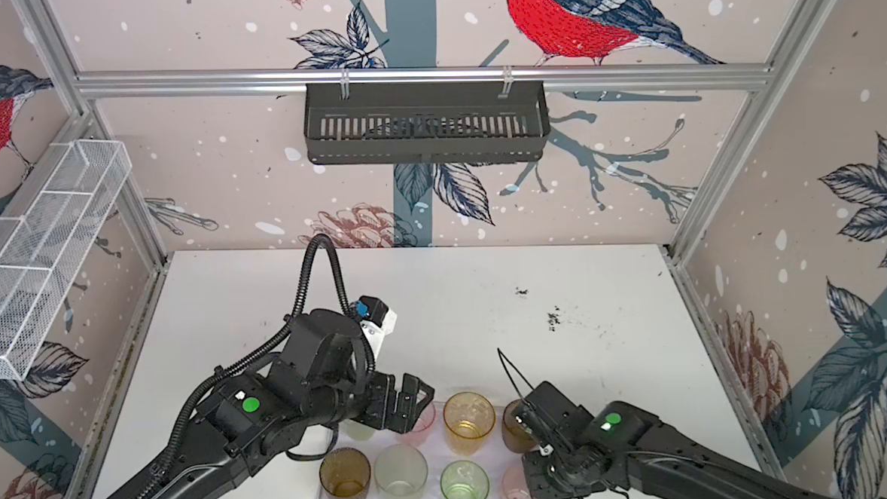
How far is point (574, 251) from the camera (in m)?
1.248
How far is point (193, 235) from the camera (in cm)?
121.9
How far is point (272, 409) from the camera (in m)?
0.506
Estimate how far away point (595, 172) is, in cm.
112.6
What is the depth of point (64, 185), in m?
0.893
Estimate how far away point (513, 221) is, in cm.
121.6
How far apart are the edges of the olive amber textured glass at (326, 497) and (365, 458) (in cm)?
11.4
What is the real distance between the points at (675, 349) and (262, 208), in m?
0.888
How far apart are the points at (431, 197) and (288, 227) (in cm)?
32.5
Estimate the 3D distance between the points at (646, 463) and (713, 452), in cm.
6.2
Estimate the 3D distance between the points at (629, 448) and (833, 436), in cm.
51.0
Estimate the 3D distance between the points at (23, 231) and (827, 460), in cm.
124.2
